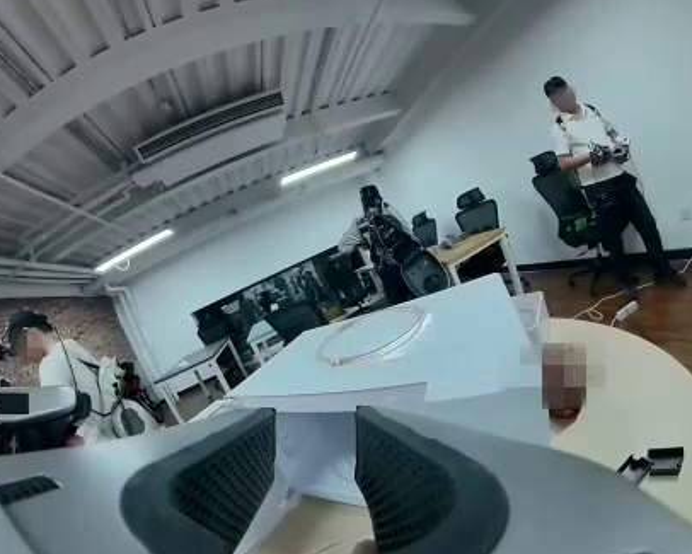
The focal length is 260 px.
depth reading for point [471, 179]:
3.1 metres
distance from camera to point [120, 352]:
3.4 metres
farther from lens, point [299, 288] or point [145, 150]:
Point [299, 288]
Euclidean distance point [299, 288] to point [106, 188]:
3.1 metres
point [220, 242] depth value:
4.0 metres
